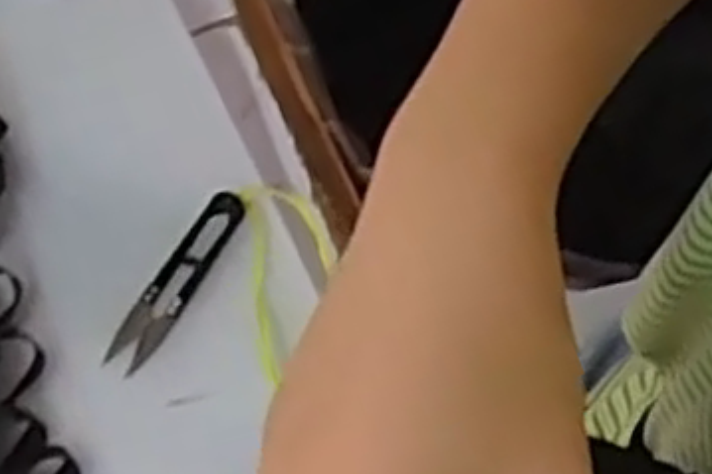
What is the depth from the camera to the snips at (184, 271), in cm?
64.5
